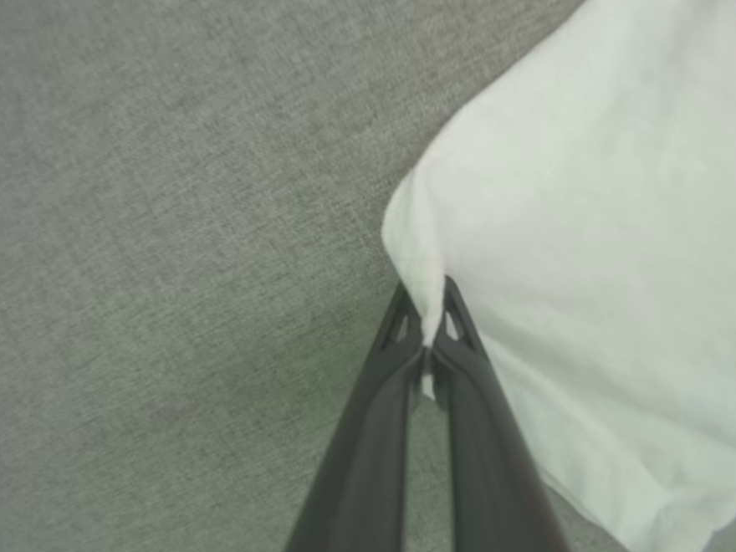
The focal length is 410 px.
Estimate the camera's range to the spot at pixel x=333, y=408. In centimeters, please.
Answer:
The distance between the lens and the spot at pixel x=333, y=408 is 11.7 cm.
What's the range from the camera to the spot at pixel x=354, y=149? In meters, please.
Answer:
The depth of the spot at pixel x=354, y=149 is 0.103 m.
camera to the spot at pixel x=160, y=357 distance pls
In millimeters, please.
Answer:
From the viewpoint of this photo, the spot at pixel x=160, y=357 is 123 mm away.
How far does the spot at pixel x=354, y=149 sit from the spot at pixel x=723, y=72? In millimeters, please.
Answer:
From the spot at pixel x=723, y=72 to the spot at pixel x=354, y=149 it is 93 mm.
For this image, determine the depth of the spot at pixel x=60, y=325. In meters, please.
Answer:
Measured from the camera, the spot at pixel x=60, y=325 is 0.125 m away.
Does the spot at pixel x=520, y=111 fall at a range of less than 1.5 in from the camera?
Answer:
No.
